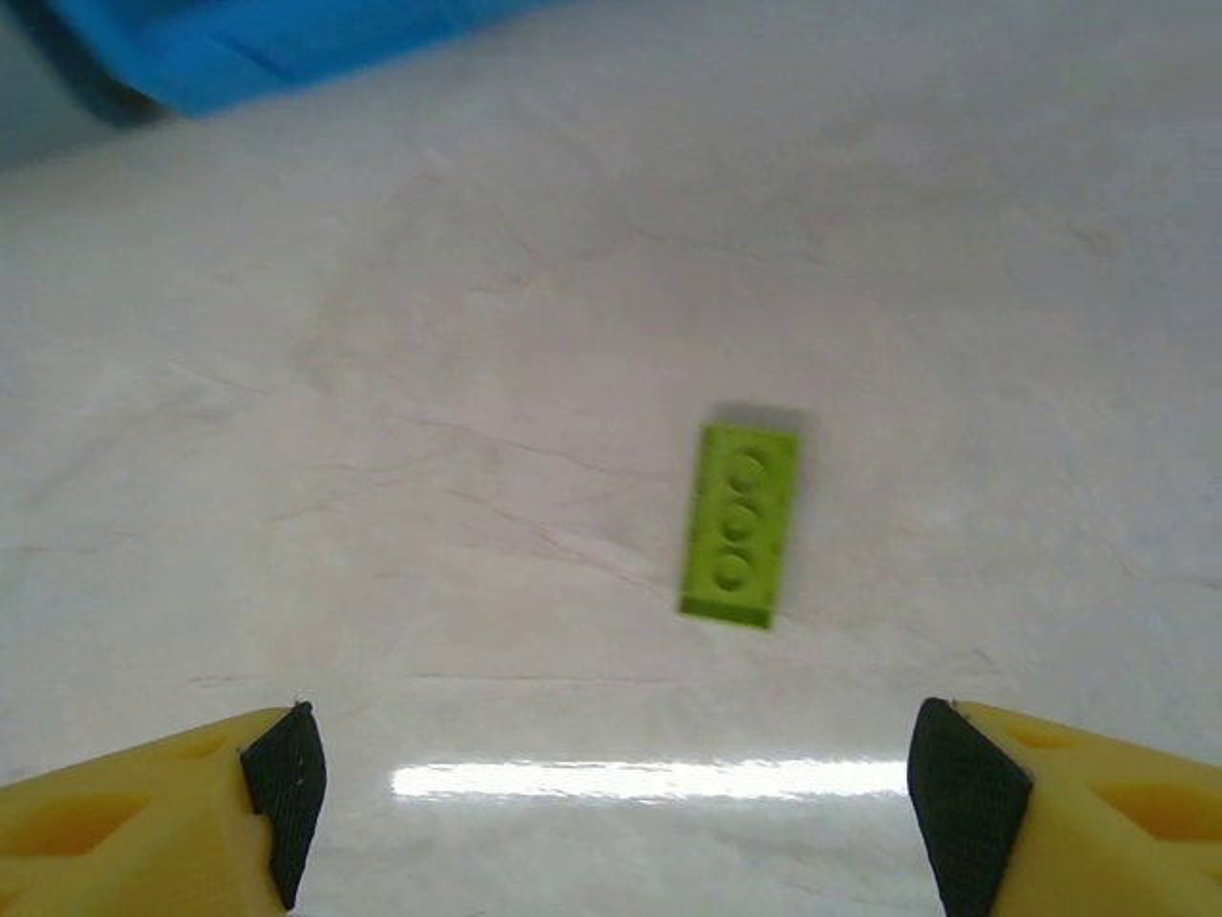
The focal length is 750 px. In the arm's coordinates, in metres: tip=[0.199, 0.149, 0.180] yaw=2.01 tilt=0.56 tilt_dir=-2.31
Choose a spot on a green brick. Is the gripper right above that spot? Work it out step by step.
Green brick: at (749, 467)
Where the gripper would land: (723, 593)
Offset right in the image ≈ 0.009 m
Offset up in the image ≈ 0.041 m
Image right, in the arm's axes = (cos(yaw), sin(yaw)) = (cos(2.01), sin(2.01)) = (-0.425, 0.905)
Image up, in the arm's axes = (-sin(yaw), cos(yaw)) = (-0.905, -0.425)
Move = offset right × image right + offset up × image up = 0.009 × (-0.425, 0.905) + 0.041 × (-0.905, -0.425) = (-0.041, -0.009) m
Target = tip + move = (0.199, 0.149) + (-0.041, -0.009) = (0.158, 0.140) m
Length of the move = √((-0.041)² + (-0.009)²) = 0.042 m
Lined up (within 0.02 m)? 0.042 ≥ 0.02, so no
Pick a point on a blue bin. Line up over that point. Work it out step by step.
Blue bin: at (197, 56)
Where the gripper would land: (723, 593)
Offset right in the image ≈ -0.163 m
Offset up in the image ≈ 0.177 m
Image right, in the arm's axes = (cos(yaw), sin(yaw)) = (cos(2.01), sin(2.01)) = (-0.425, 0.905)
Image up, in the arm's axes = (-sin(yaw), cos(yaw)) = (-0.905, -0.425)
Move = offset right × image right + offset up × image up = -0.163 × (-0.425, 0.905) + 0.177 × (-0.905, -0.425) = (-0.091, -0.223) m
Target = tip + move = (0.199, 0.149) + (-0.091, -0.223) = (0.108, -0.074) m
Length of the move = √((-0.091)² + (-0.223)²) = 0.241 m
Already lined up (within 0.02 m)? 0.241 ≥ 0.02, so no
